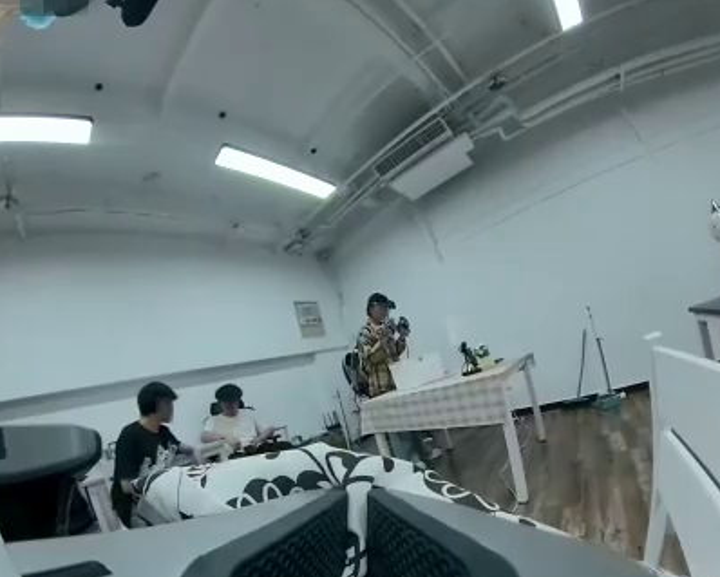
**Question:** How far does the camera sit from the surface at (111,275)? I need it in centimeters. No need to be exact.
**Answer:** Approx. 224 cm

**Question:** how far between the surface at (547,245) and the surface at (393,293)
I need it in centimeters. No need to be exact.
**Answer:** Approx. 202 cm

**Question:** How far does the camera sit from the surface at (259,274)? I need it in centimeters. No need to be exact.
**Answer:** Approx. 356 cm

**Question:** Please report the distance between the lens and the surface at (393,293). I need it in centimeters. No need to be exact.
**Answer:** Approx. 383 cm

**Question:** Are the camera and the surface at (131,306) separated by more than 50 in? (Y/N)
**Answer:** Y

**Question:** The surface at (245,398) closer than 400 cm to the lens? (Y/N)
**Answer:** Y

